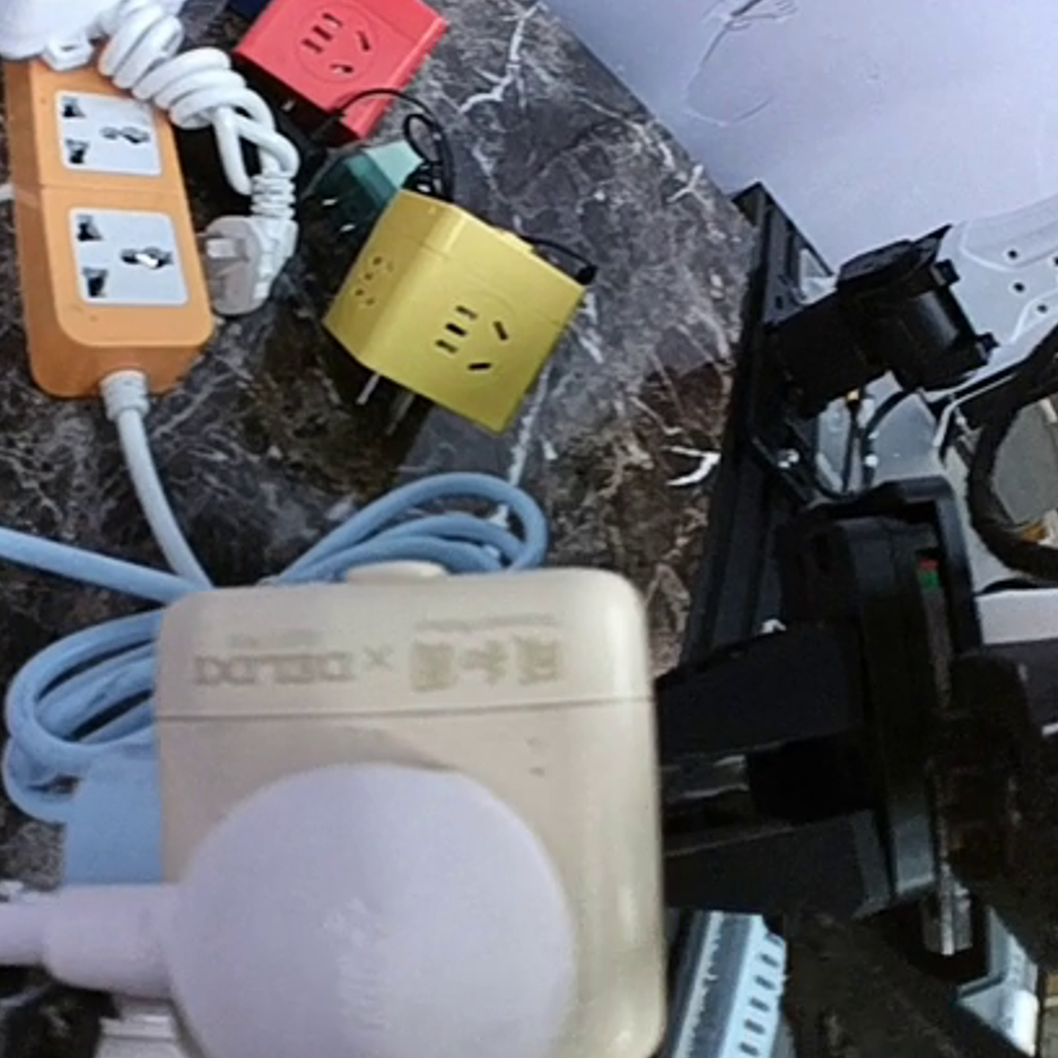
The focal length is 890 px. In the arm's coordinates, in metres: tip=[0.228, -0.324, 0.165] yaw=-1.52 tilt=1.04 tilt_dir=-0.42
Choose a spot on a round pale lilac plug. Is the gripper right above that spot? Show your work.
Round pale lilac plug: at (374, 950)
Going straight down, the gripper lands at: (87, 930)
Offset right in the picture ≈ -0.023 m (measured parallel to the ground, though from here the point appears right of the landing spot)
Offset up in the picture ≈ 0.005 m (measured parallel to the ground, though from here the point appears below the landing spot)
Picture right, in the arm's axes = (cos(yaw), sin(yaw)) = (cos(-1.52), sin(-1.52)) = (0.051, -0.999)
Picture up, in the arm's axes = (-sin(yaw), cos(yaw)) = (0.999, 0.051)
Move = offset right × picture right + offset up × picture up = -0.023 × (0.051, -0.999) + 0.005 × (0.999, 0.051) = (0.004, 0.023) m
Goal = tip + move = (0.228, -0.324) + (0.004, 0.023) = (0.232, -0.301) m
Distance to move = √(0.004² + 0.023²) = 0.023 m
Lined up (within 0.02 m)? 0.023 ≥ 0.02, so no
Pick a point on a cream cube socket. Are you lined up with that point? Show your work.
Cream cube socket: at (408, 685)
Going straight down, the gripper lands at: (87, 930)
Offset right in the picture ≈ -0.013 m (measured parallel to the ground, though from here the point appears right of the landing spot)
Offset up in the picture ≈ 0.033 m
Picture right, in the arm's axes = (cos(yaw), sin(yaw)) = (cos(-1.52), sin(-1.52)) = (0.051, -0.999)
Picture up, in the arm's axes = (-sin(yaw), cos(yaw)) = (0.999, 0.051)
Move = offset right × picture right + offset up × picture up = -0.013 × (0.051, -0.999) + 0.033 × (0.999, 0.051) = (0.032, 0.015) m
Goal = tip + move = (0.228, -0.324) + (0.032, 0.015) = (0.260, -0.309) m
Distance to move = √(0.032² + 0.015²) = 0.035 m
Lined up (within 0.02 m)? 0.035 ≥ 0.02, so no
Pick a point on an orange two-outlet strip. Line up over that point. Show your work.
Orange two-outlet strip: at (102, 224)
Going straight down, the gripper lands at: (87, 930)
Offset right in the picture ≈ -0.034 m
Offset up in the picture ≈ 0.193 m
Picture right, in the arm's axes = (cos(yaw), sin(yaw)) = (cos(-1.52), sin(-1.52)) = (0.051, -0.999)
Picture up, in the arm's axes = (-sin(yaw), cos(yaw)) = (0.999, 0.051)
Move = offset right × picture right + offset up × picture up = -0.034 × (0.051, -0.999) + 0.193 × (0.999, 0.051) = (0.191, 0.044) m
Goal = tip + move = (0.228, -0.324) + (0.191, 0.044) = (0.419, -0.280) m
Distance to move = √(0.191² + 0.044²) = 0.196 m
Lined up to begin with (within 0.02 m)? 0.196 ≥ 0.02, so no
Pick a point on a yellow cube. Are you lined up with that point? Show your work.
Yellow cube: at (452, 315)
Going straight down, the gripper lands at: (87, 930)
Offset right in the picture ≈ 0.075 m
Offset up in the picture ≈ 0.186 m
Picture right, in the arm's axes = (cos(yaw), sin(yaw)) = (cos(-1.52), sin(-1.52)) = (0.051, -0.999)
Picture up, in the arm's axes = (-sin(yaw), cos(yaw)) = (0.999, 0.051)
Move = offset right × picture right + offset up × picture up = 0.075 × (0.051, -0.999) + 0.186 × (0.999, 0.051) = (0.190, -0.065) m
Goal = tip + move = (0.228, -0.324) + (0.190, -0.065) = (0.418, -0.389) m
Distance to move = √(0.190² + (-0.065)²) = 0.201 m
Lined up (within 0.02 m)? 0.201 ≥ 0.02, so no
